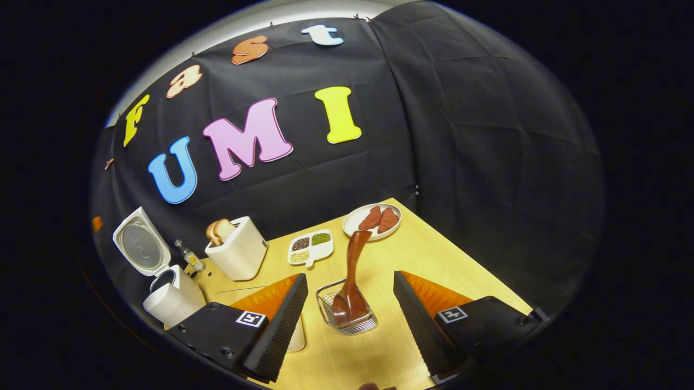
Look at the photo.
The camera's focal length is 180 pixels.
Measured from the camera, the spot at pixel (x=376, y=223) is 0.55 m away.
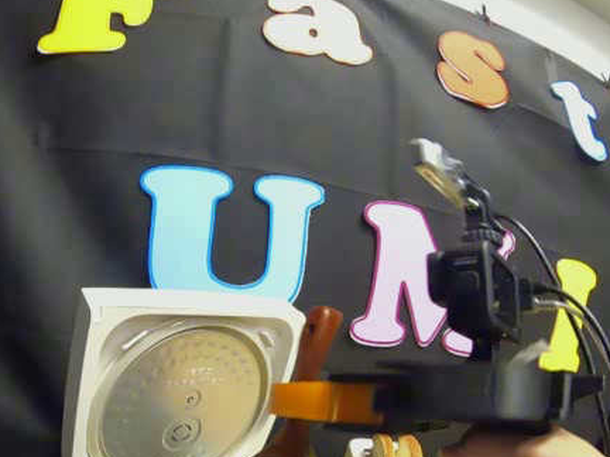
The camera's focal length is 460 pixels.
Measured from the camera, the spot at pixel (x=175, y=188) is 0.79 m away.
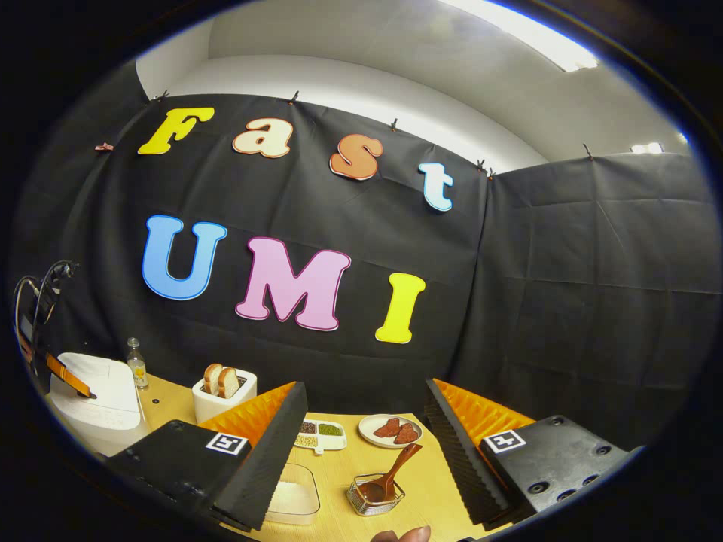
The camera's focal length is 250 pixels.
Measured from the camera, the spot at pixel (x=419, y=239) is 0.98 m away.
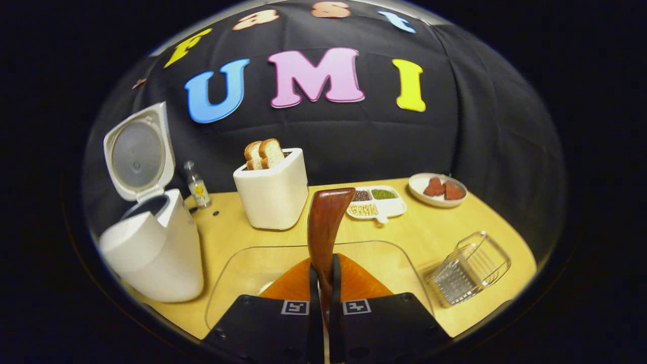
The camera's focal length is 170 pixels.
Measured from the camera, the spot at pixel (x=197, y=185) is 0.42 m away.
